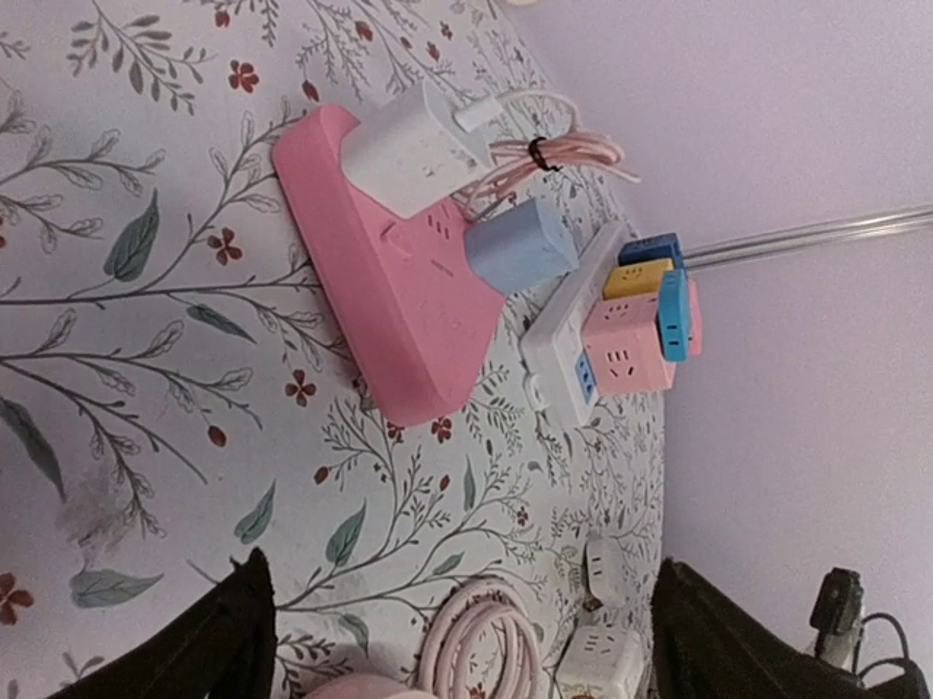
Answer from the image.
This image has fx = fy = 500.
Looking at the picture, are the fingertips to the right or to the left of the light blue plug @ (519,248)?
left
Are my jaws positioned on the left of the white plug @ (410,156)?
no
